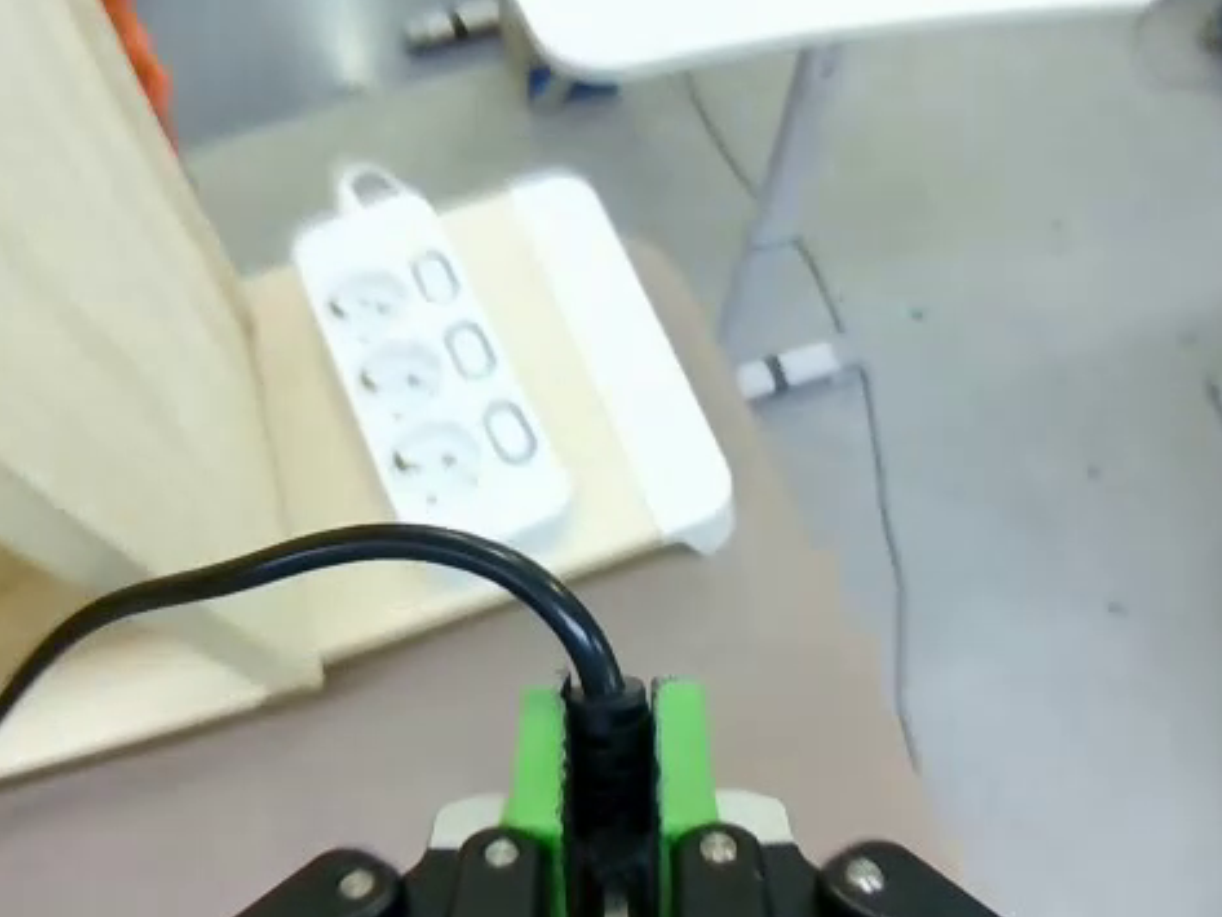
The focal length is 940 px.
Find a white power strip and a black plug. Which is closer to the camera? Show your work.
White power strip: pixel (432, 383), depth ≈ 38.5 cm
Black plug: pixel (598, 758), depth ≈ 13.6 cm
Compare the depths: 13.6 < 38.5
Closer: black plug
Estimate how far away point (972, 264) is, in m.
1.614
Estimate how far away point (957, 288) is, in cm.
159.1
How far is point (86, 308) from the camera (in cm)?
20.7
